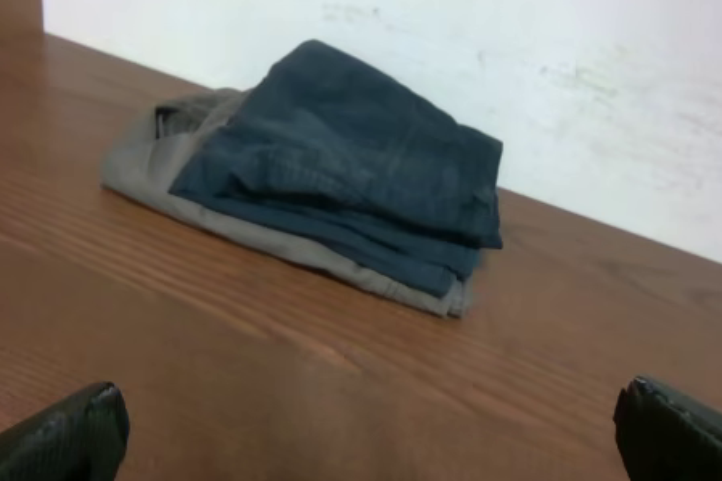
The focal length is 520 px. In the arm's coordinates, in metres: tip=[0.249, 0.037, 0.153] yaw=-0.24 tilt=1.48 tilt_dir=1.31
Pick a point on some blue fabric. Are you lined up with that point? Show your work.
Blue fabric: pixel (343, 164)
Where the gripper would land if it went straight down: below the picture
Gap right in the picture ~ 0.002 m
Gap up in the picture ~ 0.295 m
Picture right, in the arm's axes = (cos(yaw), sin(yaw)) = (cos(-0.24), sin(-0.24)) = (0.971, -0.238)
Picture up, in the arm's axes = (-sin(yaw), cos(yaw)) = (0.238, 0.971)
Move = gap right * picture right + gap up * picture up = 0.002 * (0.971, -0.238) + 0.295 * (0.238, 0.971) = (0.072, 0.286) m
New position = tip + move = (0.249, 0.037) + (0.072, 0.286) = (0.321, 0.323) m
Distance to move = sqrt(0.072**2 + 0.286**2) = 0.295 m
Lined up (within 0.02 m)? 0.295 >= 0.02, so no
